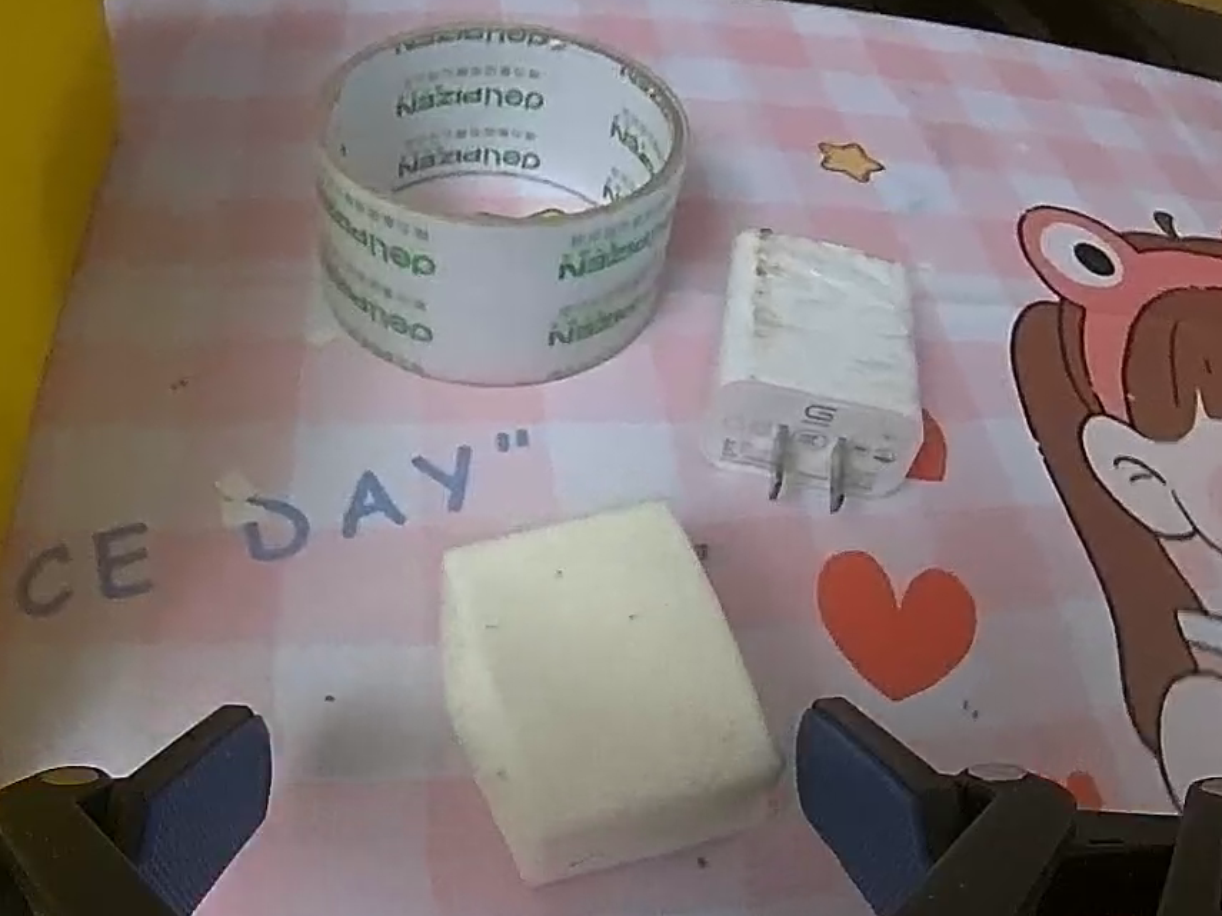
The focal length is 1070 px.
- Compare the true physical dimensions of the white charger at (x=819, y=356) and the tape roll. Which is smaller?
1. the tape roll 2. the white charger
- 2. the white charger
- To be horizontally centred in the wrist-camera photo, does the white charger need to move right or left?
1. left 2. right
- 1. left
- Seen from the camera, does the tape roll have to move closer or farther to get over to the white sponge block at (x=605, y=710)?
1. closer 2. farther
- 1. closer
- Versus the white charger, is the white sponge block at (x=605, y=710) further right or further left in the image?
1. left 2. right
- 1. left
- Which horizontal direction in the frame leads the tape roll to the white charger?
1. right 2. left
- 1. right
